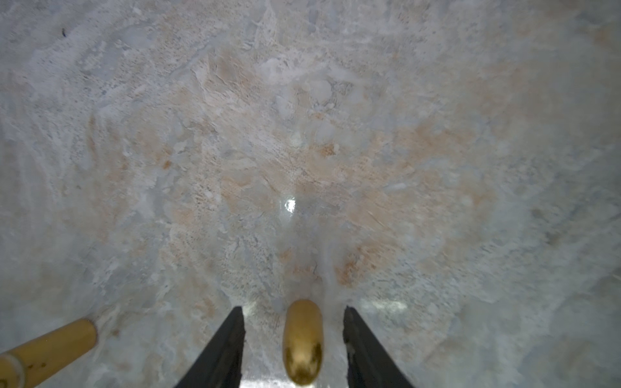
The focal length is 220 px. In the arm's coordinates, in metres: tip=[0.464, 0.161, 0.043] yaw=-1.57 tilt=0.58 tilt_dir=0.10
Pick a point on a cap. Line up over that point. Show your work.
Cap: pixel (303, 343)
Going straight down, the gripper lands at: (298, 318)
Offset right in the picture ≈ 0.002 m
Offset up in the picture ≈ -0.004 m
Picture right, in the arm's axes = (cos(yaw), sin(yaw)) = (cos(-1.57), sin(-1.57)) = (0.001, -1.000)
Picture up, in the arm's axes = (-sin(yaw), cos(yaw)) = (1.000, 0.001)
Move = offset right × picture right + offset up × picture up = 0.002 × (0.001, -1.000) + (-0.004) × (1.000, 0.001) = (-0.004, -0.002) m
New position = tip + move = (0.464, 0.161) + (-0.004, -0.002) = (0.460, 0.159) m
Length of the move = √((-0.004)² + (-0.002)²) = 0.004 m
Lined up already (within 0.02 m)? 0.004 < 0.02, so yes
